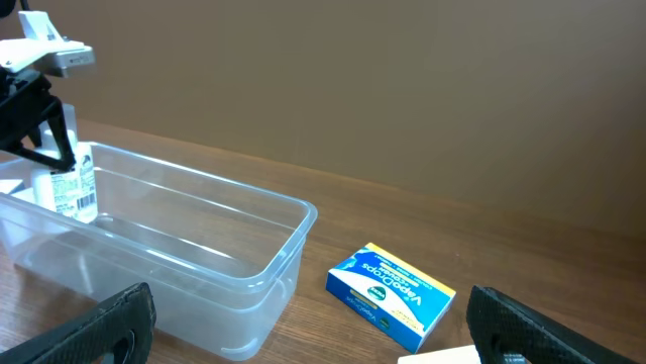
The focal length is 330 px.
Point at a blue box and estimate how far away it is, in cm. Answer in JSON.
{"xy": [394, 294], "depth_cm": 32.9}
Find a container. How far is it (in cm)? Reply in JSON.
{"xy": [194, 233], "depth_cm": 39.7}
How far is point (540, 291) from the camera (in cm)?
40.1
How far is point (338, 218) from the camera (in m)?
0.498
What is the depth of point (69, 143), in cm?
33.2
